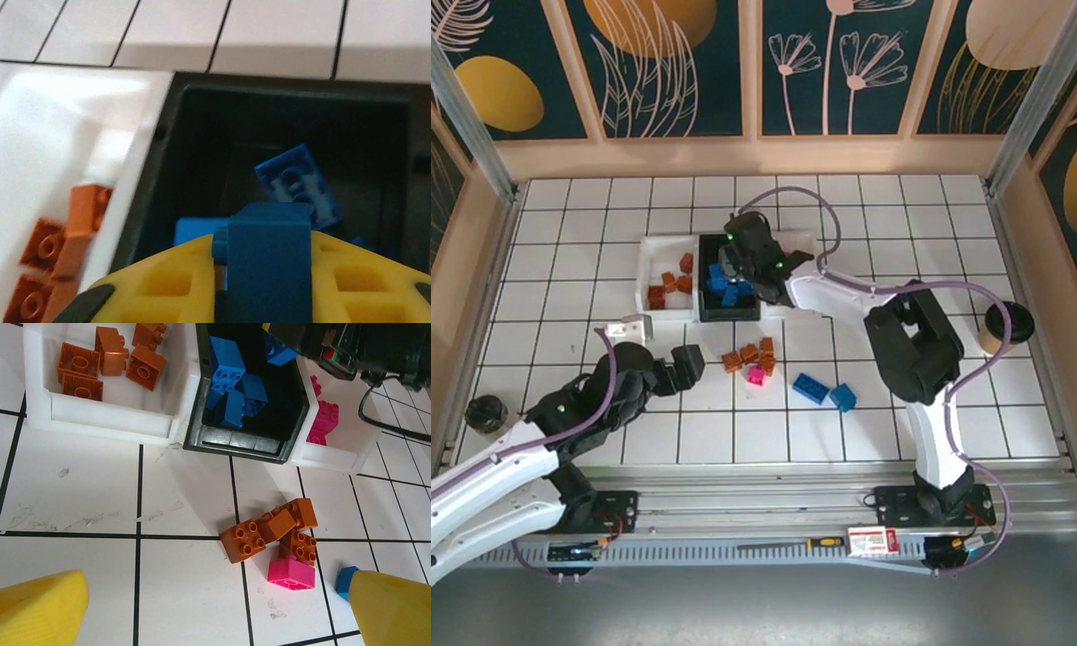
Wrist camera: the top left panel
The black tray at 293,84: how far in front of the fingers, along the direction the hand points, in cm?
6.7

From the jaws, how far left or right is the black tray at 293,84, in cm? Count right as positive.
1.5

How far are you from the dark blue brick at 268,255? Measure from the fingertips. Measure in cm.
2.8

